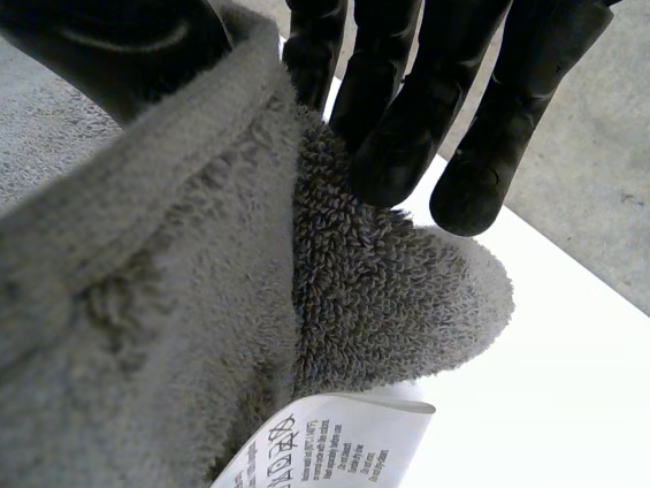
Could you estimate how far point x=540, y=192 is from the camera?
about 641 mm
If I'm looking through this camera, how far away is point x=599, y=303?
about 580 mm
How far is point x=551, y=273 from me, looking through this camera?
about 578 mm
